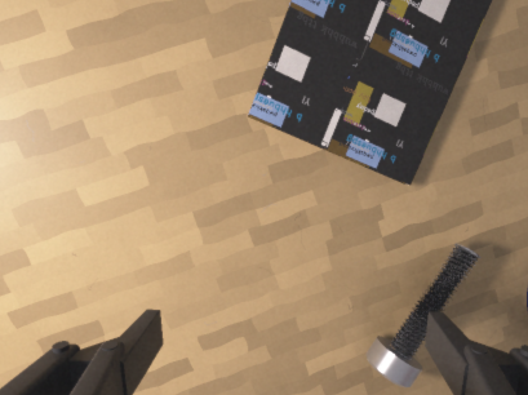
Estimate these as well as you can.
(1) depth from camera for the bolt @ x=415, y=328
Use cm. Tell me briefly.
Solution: About 27.9 cm.
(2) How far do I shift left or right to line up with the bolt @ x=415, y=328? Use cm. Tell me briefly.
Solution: About 8.5 cm right.
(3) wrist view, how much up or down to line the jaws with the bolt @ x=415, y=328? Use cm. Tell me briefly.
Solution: Go 6.4 cm down.
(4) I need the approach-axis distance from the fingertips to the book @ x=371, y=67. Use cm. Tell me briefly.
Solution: Approx. 13.3 cm.
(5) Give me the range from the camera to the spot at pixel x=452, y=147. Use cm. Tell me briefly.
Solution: About 28.3 cm from the camera.
